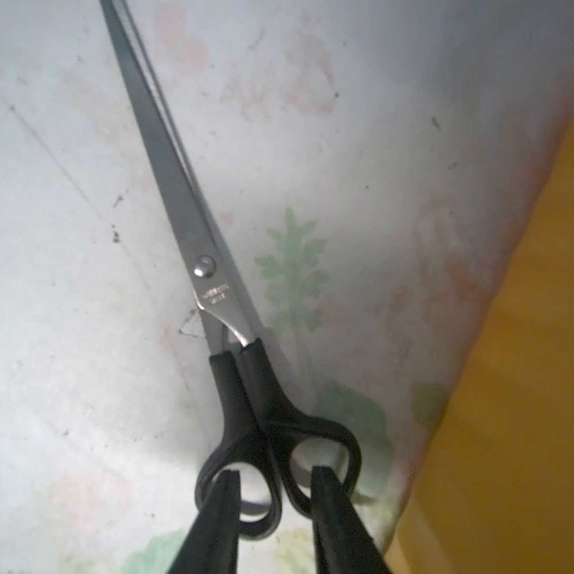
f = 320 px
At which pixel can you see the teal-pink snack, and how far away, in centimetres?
No teal-pink snack in this image.
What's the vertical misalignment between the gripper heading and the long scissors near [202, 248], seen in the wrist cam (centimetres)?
5.7 up
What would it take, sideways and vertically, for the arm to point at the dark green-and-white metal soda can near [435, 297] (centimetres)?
No dark green-and-white metal soda can in view.
